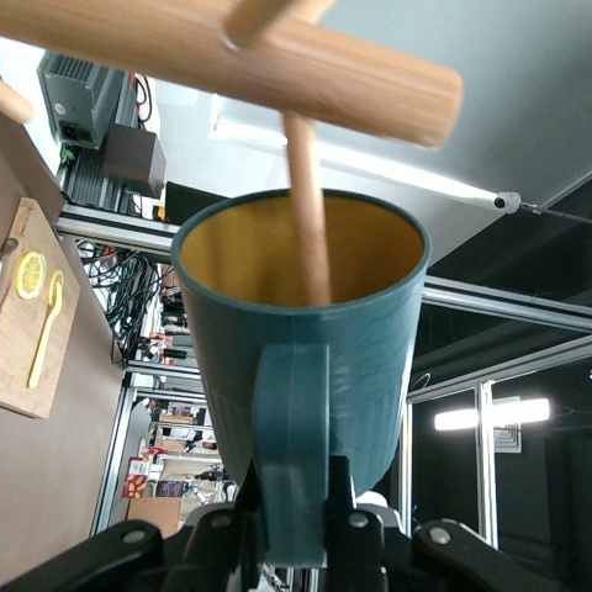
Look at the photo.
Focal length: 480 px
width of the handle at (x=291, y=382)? 1.8 cm
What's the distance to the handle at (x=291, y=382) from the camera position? 11.7 cm
